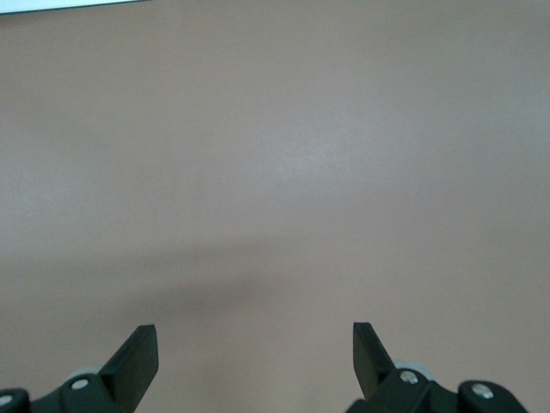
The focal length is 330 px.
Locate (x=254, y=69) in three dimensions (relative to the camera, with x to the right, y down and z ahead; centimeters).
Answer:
(-4.3, -26.6, 63.7)

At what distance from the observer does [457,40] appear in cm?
63.4

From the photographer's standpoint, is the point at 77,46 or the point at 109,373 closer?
the point at 109,373

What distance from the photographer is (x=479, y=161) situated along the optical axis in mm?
643

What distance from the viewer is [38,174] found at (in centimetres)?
64.1

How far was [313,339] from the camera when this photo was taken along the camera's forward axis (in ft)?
2.144

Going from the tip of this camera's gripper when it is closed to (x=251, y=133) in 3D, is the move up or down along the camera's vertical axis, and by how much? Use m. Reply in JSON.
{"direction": "up", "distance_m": 0.202}

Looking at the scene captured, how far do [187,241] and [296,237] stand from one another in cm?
21.1

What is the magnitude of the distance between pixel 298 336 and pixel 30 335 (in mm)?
525

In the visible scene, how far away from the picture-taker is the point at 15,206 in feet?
2.111

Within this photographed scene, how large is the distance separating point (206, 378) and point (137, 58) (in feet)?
2.088

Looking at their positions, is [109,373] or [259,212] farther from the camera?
[259,212]

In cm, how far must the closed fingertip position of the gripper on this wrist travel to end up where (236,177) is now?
50.0

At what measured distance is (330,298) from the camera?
65.3cm

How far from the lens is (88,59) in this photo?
635 millimetres

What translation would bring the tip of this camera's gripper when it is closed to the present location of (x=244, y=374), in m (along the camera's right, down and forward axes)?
(-0.054, 0.269, 0.489)

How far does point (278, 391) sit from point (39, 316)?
0.490m

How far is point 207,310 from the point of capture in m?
0.652

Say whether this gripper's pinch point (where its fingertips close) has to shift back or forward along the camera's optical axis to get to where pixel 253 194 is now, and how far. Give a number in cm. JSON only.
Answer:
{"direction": "forward", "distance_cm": 48.3}

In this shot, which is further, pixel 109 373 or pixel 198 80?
pixel 198 80

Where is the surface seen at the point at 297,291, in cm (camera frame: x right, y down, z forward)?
(4.0, 16.3, 65.3)

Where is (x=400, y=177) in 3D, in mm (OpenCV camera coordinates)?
(239, -59, 645)

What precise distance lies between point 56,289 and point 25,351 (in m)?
0.136

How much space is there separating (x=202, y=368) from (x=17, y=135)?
0.579 m

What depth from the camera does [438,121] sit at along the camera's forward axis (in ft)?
2.102
